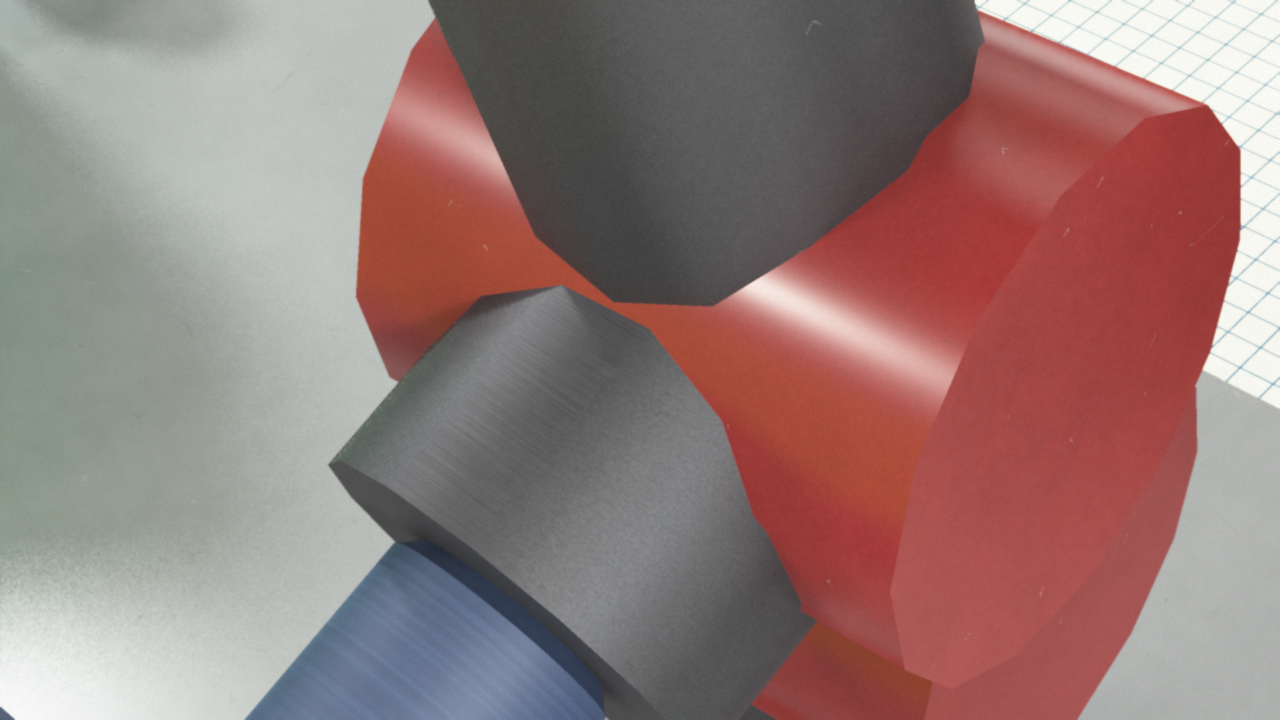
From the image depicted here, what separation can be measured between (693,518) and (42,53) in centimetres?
56.3

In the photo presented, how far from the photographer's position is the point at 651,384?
36.8 centimetres

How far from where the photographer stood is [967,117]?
1.185ft

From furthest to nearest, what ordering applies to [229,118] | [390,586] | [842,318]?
[229,118]
[390,586]
[842,318]

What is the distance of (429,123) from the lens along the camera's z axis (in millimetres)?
391

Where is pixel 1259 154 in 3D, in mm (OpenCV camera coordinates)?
(514, -171, 2190)

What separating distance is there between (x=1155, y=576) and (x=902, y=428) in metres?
0.187

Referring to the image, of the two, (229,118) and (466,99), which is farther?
(229,118)

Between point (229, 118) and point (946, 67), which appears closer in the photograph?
point (946, 67)

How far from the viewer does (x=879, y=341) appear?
35.1cm

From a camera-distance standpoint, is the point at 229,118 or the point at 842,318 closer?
the point at 842,318

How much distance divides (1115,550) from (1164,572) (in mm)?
199

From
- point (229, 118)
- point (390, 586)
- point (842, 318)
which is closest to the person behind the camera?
point (842, 318)

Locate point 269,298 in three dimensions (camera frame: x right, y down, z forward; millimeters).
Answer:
(-110, -18, 781)

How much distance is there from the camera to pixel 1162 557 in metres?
0.519

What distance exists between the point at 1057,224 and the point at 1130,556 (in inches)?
6.54

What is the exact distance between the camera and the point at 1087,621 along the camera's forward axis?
499 mm

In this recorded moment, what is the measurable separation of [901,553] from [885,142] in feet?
0.182

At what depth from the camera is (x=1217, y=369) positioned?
2003mm

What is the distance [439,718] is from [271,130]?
494 mm

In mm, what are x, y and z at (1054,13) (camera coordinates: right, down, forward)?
(369, -308, 2347)

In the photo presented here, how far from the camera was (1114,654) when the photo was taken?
521 millimetres

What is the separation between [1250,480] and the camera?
0.710 meters
